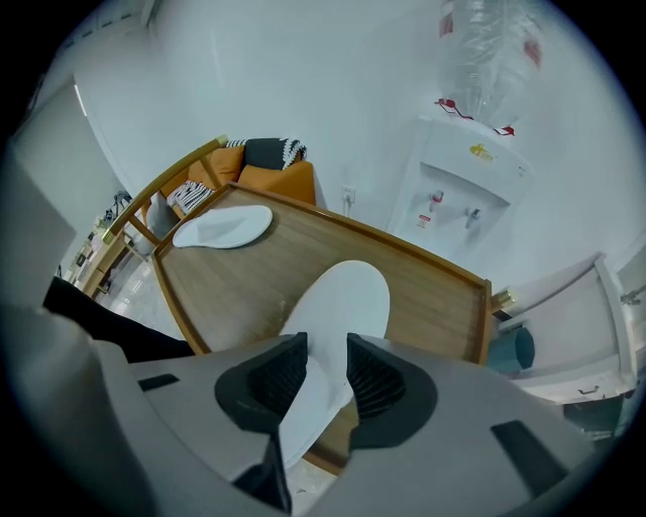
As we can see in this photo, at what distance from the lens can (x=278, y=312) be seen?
0.19 metres

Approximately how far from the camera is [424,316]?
168 millimetres

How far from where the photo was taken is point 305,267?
22.4cm

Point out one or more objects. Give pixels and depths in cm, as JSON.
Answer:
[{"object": "free slipper", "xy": [223, 225], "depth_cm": 26.3}]

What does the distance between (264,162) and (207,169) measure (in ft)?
2.12

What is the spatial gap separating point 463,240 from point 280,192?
782 millimetres

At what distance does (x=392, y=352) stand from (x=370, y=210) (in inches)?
32.86

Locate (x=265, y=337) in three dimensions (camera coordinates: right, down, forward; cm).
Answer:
(-7.5, 9.8, 17.3)

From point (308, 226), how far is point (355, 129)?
0.60 m

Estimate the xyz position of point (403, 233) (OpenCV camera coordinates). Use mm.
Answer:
(262, -88, 477)

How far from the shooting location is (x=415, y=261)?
21.0cm

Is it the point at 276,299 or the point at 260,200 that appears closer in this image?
the point at 276,299

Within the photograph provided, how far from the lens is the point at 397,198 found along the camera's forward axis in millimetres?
666

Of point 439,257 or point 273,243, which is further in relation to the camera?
point 273,243

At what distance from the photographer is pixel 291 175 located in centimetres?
72.0

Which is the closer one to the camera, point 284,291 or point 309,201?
point 284,291

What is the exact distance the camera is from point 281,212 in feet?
0.97

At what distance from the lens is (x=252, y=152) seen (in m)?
0.86
